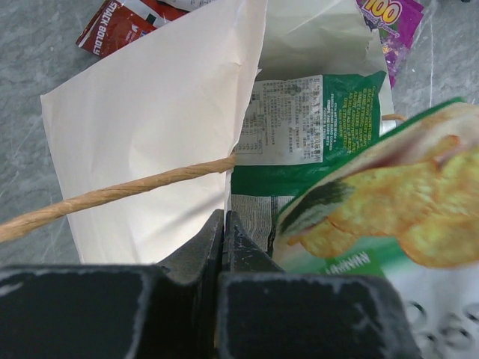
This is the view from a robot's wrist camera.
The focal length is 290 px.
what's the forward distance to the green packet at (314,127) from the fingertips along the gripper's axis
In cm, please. approx. 11.7 centimeters
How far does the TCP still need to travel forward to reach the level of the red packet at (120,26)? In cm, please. approx. 28.3 centimeters
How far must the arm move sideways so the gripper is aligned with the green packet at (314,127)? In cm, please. 6.3 centimeters right
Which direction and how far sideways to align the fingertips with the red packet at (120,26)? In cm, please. 14.7 centimeters left
